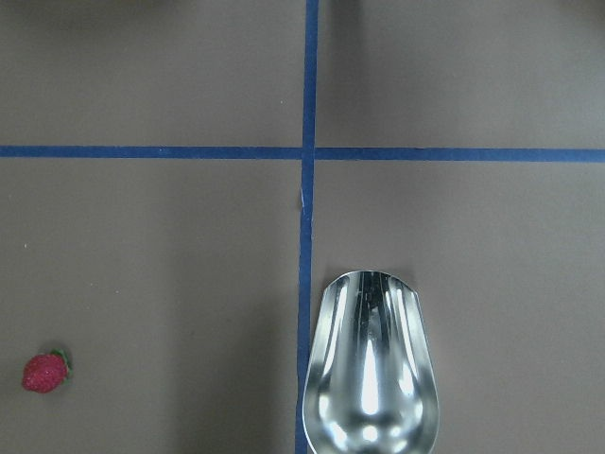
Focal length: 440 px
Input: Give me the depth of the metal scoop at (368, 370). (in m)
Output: The metal scoop at (368, 370) sits about 0.33m away.
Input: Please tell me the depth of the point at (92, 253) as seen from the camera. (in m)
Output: Roughly 0.37m from the viewpoint.
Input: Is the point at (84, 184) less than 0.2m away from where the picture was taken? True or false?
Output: False
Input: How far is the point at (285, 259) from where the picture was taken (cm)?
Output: I'd estimate 36cm.
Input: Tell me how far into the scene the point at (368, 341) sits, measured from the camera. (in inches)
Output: About 13in from the camera.
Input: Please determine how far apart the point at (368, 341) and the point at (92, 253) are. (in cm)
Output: Best guess: 24cm.
